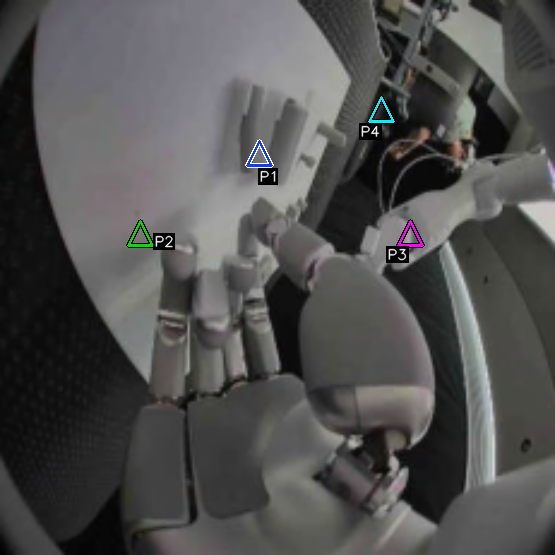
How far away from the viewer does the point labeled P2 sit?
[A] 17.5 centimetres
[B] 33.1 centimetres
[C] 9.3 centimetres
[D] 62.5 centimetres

[C]

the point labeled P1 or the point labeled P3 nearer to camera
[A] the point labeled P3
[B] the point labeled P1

[B]

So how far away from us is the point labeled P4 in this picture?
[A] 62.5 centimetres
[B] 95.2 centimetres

[B]

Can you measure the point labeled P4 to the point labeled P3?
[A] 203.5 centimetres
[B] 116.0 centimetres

[B]

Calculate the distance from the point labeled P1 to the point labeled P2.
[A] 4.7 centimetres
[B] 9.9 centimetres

[B]

